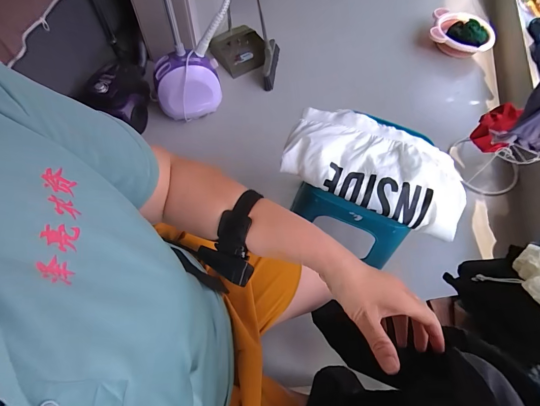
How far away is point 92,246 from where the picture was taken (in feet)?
0.725

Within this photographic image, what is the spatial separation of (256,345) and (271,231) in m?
0.224

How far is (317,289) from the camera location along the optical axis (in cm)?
60.1

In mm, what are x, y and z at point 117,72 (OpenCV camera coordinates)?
(-577, -493, 1182)

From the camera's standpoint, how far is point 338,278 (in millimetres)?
341

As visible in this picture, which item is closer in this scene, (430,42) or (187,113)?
(187,113)

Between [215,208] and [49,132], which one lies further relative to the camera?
[215,208]

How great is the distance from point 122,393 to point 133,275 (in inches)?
3.10

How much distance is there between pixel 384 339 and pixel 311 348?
733 millimetres

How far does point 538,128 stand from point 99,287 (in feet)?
4.127

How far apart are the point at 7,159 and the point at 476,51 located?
6.287 feet

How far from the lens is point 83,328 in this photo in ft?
0.630

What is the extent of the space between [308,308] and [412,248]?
958 mm

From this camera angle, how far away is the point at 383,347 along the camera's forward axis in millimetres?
303

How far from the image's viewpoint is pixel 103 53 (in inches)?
52.19

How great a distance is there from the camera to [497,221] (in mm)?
1269

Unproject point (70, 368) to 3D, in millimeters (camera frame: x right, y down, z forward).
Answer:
(-117, 97, 183)

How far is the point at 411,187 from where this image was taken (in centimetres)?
69.4

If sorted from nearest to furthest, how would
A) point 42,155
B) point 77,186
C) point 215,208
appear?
point 42,155
point 77,186
point 215,208

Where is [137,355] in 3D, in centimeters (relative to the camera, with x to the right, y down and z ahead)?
(-9.4, 10.9, 22.3)

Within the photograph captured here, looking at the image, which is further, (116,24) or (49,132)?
(116,24)

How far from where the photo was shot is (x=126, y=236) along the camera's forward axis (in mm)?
250

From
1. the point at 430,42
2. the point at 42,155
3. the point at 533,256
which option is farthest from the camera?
the point at 430,42
